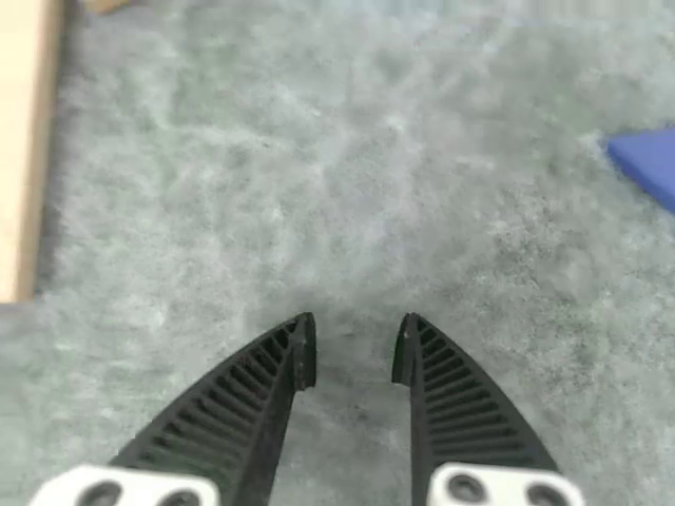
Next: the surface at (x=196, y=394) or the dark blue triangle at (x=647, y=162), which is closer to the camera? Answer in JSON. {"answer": "surface at (x=196, y=394)"}
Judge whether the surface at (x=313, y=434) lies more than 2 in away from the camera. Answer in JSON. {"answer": true}
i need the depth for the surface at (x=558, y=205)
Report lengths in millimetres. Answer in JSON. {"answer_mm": 137}
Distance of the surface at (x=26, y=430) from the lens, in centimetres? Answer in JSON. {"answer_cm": 11.5}
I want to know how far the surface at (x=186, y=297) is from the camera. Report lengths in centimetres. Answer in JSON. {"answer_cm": 12.1}
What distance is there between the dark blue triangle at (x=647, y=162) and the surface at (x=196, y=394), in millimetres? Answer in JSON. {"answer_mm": 131}
